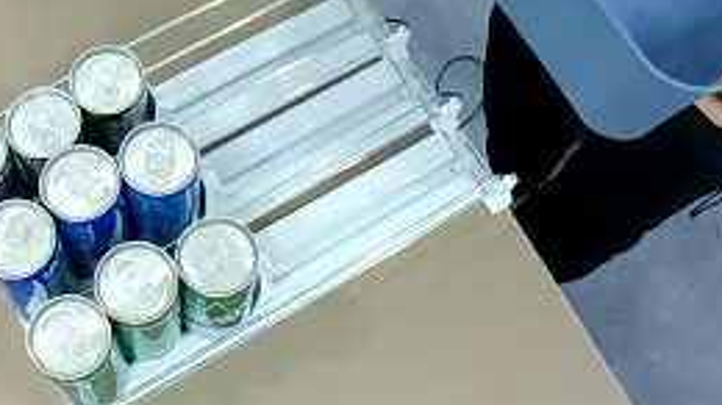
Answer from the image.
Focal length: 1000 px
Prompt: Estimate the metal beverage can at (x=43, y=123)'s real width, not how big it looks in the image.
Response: 5 cm

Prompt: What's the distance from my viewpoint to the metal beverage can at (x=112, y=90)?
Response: 67 cm

